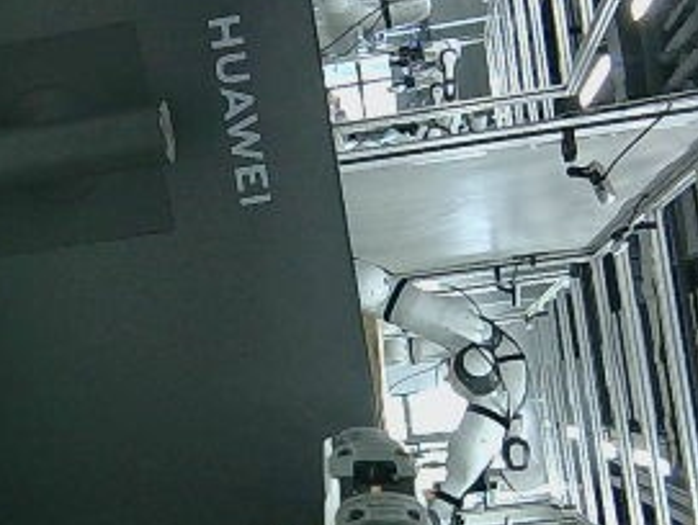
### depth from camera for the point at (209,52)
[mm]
That's 661 mm.

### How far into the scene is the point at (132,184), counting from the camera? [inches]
Its depth is about 26.9 in.

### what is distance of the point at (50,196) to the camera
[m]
The depth is 0.692 m.

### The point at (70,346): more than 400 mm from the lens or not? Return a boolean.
true

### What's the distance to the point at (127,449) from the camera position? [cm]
About 72.3 cm.

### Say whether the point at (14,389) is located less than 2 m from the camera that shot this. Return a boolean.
true

